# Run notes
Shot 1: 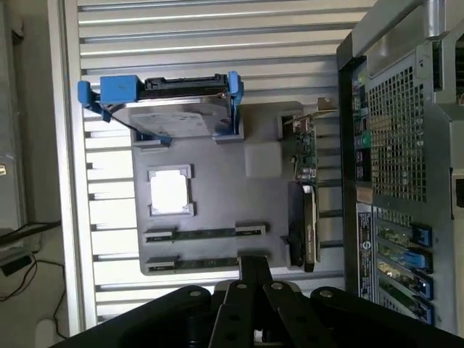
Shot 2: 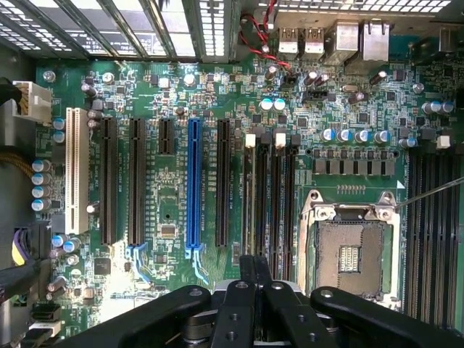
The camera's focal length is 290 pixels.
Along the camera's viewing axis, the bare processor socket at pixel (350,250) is 211 millimetres out.
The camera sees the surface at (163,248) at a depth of 209 millimetres.
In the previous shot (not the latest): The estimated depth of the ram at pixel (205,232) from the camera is 356 millimetres.
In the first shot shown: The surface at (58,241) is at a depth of 1219 millimetres.
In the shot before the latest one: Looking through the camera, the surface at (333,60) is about 361 millimetres away.
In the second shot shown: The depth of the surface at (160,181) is 208 millimetres.
